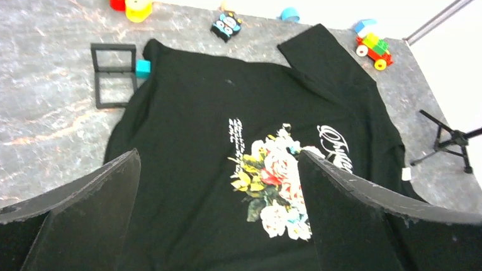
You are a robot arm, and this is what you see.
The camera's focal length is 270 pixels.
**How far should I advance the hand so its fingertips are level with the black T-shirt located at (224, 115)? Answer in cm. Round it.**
27 cm.

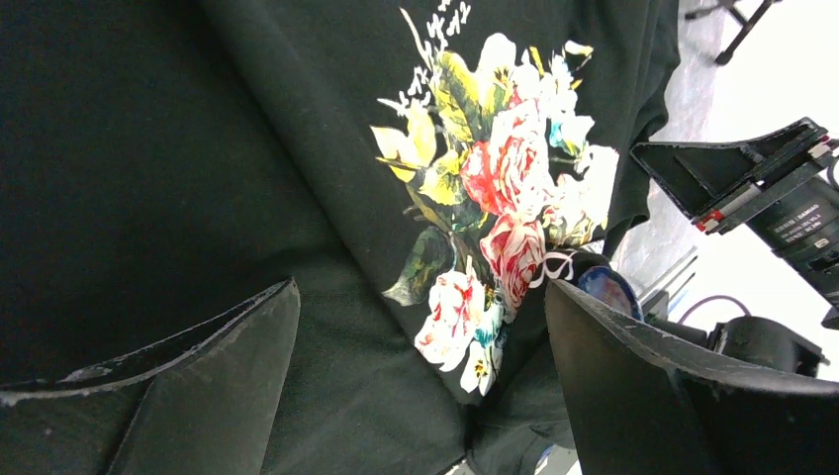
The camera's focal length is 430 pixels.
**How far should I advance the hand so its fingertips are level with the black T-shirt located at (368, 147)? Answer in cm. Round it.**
5 cm.

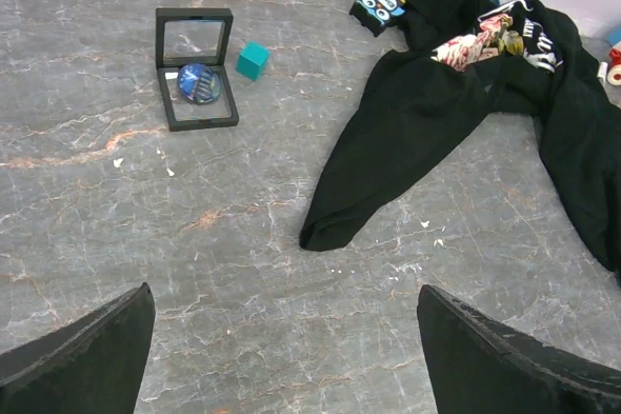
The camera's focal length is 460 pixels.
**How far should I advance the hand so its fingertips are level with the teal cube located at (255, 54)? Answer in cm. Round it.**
37 cm.

